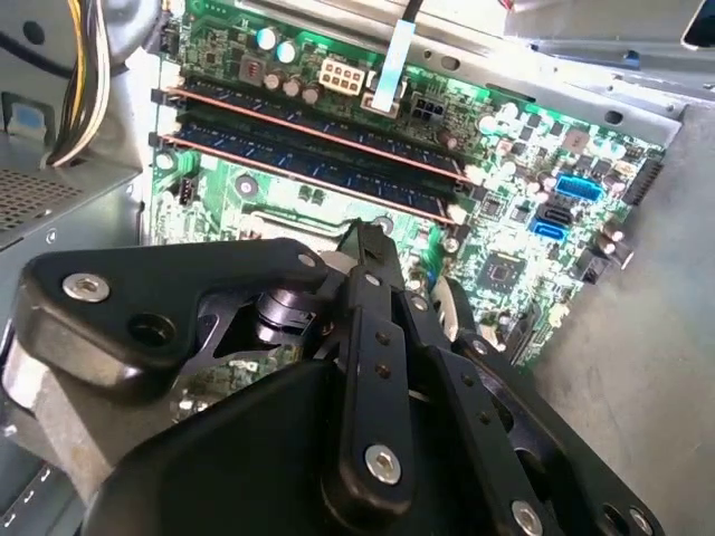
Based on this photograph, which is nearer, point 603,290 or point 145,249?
point 145,249

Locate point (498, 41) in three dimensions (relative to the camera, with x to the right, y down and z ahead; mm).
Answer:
(67, -106, 206)

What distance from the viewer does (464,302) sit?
20.4cm

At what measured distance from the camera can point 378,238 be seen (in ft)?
0.495

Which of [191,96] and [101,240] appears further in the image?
[101,240]

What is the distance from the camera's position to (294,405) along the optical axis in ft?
0.245

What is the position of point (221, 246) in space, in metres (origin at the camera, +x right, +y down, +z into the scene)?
(-0.030, -0.005, 0.097)

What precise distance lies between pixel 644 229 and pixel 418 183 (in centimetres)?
11.3

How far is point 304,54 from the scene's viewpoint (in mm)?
199

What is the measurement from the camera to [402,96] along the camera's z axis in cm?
20.5

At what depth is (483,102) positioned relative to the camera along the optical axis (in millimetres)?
206

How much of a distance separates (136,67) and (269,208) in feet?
0.299

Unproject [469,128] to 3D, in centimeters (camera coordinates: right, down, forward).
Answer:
(5.5, -6.6, 21.2)

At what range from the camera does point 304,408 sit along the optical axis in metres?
0.075

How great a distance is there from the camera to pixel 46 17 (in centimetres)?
20.9

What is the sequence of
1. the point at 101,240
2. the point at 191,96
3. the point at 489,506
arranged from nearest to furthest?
the point at 489,506 < the point at 191,96 < the point at 101,240

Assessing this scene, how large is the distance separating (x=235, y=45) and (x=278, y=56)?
2.3 cm

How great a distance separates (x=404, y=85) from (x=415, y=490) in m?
0.177

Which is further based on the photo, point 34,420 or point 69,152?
point 69,152

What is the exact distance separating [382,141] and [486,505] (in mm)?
167

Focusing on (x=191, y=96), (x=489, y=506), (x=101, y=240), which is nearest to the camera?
(x=489, y=506)

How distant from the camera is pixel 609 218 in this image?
22.8 cm

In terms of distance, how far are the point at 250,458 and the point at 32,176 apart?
21.0 cm
